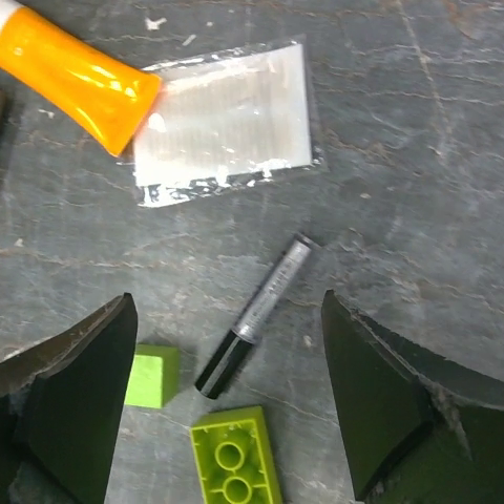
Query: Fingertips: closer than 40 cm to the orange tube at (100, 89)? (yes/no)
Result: yes
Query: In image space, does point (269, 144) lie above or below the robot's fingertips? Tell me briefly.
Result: In the photo, point (269, 144) is above the robot's fingertips.
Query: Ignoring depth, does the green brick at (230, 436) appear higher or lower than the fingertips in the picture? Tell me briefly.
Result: The green brick at (230, 436) is lower in the picture.
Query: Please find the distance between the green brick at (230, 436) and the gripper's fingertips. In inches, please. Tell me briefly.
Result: The distance separating the green brick at (230, 436) from the fingertips is 3.6 in.
